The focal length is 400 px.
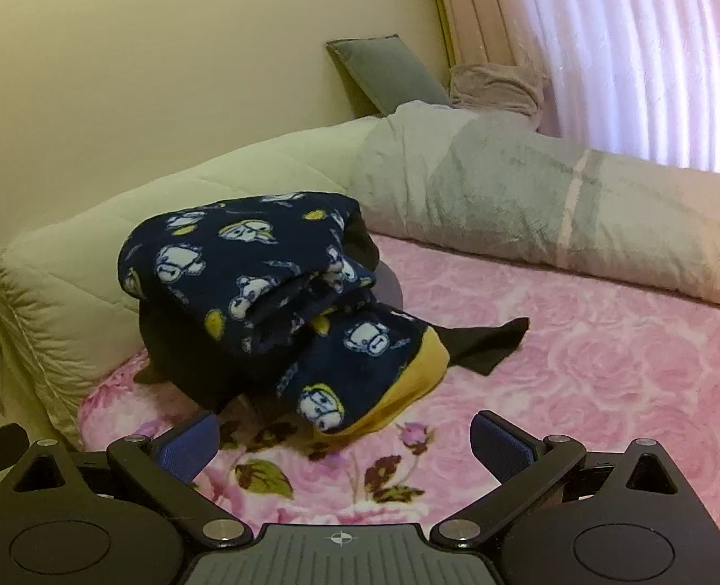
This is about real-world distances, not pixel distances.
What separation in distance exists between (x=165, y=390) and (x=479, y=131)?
0.919 meters

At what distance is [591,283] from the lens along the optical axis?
64.4cm

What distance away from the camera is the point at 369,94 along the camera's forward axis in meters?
1.303

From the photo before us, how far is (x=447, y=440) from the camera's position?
413 millimetres

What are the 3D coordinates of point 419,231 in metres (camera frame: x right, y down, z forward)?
(0.133, -0.137, 0.886)

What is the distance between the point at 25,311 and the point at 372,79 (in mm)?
1249

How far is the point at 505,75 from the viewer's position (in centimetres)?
153.9

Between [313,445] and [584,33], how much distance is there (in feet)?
6.120

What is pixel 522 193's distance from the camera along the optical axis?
2.480ft

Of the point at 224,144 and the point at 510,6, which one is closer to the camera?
the point at 224,144

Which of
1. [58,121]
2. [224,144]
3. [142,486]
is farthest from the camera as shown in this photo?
[224,144]

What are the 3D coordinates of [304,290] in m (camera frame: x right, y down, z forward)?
(-0.059, -0.003, 0.426)

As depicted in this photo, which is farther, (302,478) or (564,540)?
(302,478)

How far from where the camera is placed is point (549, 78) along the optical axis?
148.0 centimetres

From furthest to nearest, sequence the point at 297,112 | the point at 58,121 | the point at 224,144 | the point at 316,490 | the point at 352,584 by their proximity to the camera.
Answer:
1. the point at 297,112
2. the point at 224,144
3. the point at 58,121
4. the point at 316,490
5. the point at 352,584

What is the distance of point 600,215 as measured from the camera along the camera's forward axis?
2.155ft

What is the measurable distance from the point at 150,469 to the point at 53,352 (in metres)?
0.766

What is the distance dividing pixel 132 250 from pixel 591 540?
527 millimetres

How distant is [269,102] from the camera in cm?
109.9

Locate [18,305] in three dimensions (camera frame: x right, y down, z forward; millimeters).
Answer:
(-656, 10, 569)

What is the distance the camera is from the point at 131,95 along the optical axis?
0.789m

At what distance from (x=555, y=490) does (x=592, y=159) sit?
1.130 metres

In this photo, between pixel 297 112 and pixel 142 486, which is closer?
pixel 142 486
